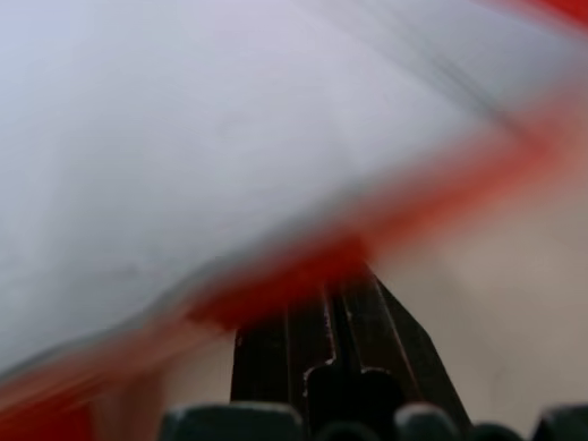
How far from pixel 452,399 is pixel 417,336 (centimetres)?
Just about 1.0 centimetres.
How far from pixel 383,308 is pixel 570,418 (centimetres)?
Just about 2.8 centimetres.
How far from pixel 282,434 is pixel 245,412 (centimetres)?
Just about 0.6 centimetres.
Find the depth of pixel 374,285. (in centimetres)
7.5 centimetres from the camera.
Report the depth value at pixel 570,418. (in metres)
0.058 metres from the camera.
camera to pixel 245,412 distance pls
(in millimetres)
Pixel 245,412 sits about 57 millimetres away.
